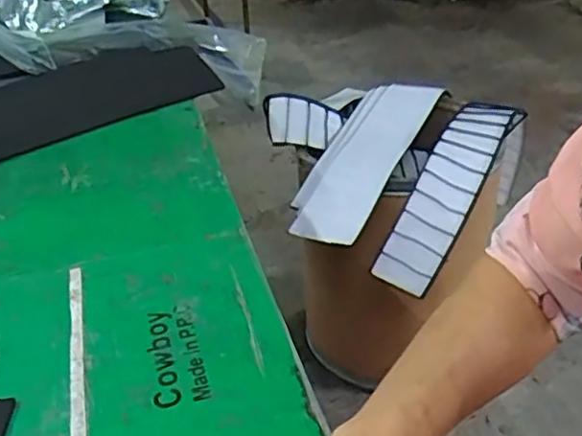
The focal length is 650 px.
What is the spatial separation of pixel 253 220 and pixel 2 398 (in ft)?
4.683

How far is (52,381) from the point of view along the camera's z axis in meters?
0.468

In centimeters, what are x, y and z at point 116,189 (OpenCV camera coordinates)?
(-19.2, -3.2, 71.6)

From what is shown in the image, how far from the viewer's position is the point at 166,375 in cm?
47.1

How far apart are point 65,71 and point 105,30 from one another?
0.359 ft

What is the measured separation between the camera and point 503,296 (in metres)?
0.380

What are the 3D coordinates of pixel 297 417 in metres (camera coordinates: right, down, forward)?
(0.004, 0.133, 0.436)

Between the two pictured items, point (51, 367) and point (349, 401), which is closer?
point (51, 367)

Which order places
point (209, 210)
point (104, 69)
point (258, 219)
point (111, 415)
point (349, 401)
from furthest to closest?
point (258, 219) > point (349, 401) > point (104, 69) > point (209, 210) > point (111, 415)

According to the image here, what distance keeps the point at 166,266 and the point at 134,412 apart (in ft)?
0.531

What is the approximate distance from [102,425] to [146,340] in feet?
0.271

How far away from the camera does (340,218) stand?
3.218 feet

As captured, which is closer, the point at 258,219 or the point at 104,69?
the point at 104,69

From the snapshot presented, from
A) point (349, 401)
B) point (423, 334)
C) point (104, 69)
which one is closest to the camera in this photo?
point (423, 334)

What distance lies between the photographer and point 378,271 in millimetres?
1035

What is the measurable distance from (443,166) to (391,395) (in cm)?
74.9

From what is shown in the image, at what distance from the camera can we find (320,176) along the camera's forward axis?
1053 mm

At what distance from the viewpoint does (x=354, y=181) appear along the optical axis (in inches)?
41.36

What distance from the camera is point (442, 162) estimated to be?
1050 millimetres

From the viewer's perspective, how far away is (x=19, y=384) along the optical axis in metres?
0.467

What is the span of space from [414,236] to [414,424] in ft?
2.363

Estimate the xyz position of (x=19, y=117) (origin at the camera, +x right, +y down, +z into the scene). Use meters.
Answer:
(-0.391, -0.145, 0.937)

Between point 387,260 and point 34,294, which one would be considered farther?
point 387,260
